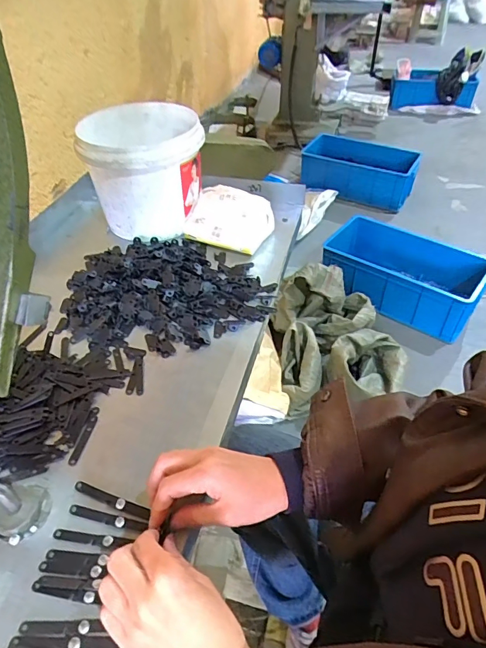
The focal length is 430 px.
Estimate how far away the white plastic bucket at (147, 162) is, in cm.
68.1
